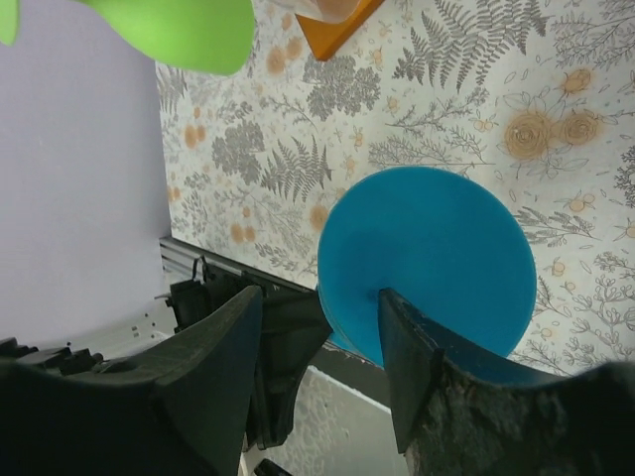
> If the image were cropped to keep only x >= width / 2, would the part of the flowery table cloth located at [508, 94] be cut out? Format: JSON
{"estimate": "no"}
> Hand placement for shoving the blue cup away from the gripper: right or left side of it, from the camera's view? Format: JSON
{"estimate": "left"}
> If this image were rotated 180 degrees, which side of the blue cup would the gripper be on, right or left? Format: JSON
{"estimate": "right"}
